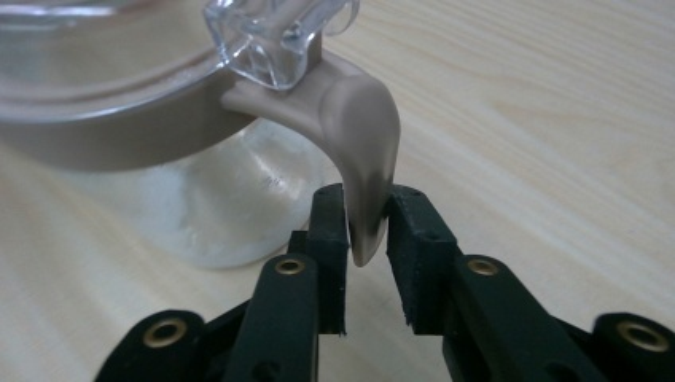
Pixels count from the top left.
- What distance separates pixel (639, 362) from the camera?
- 51 mm.
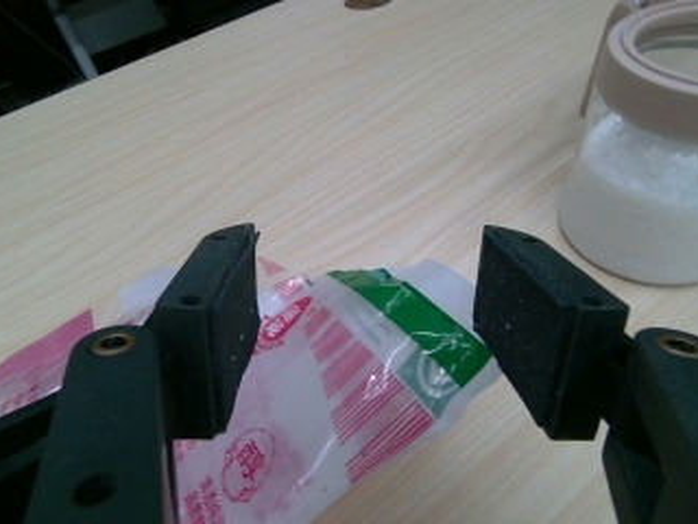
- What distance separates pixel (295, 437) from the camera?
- 133 mm.
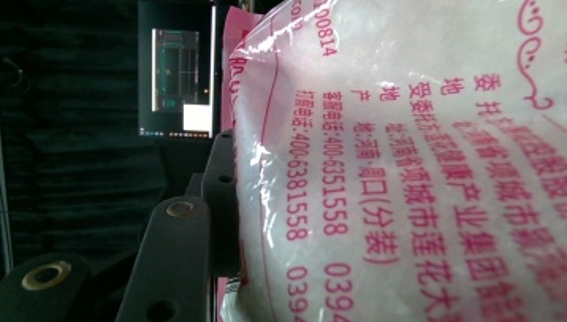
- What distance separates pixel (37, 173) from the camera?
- 1976 mm.
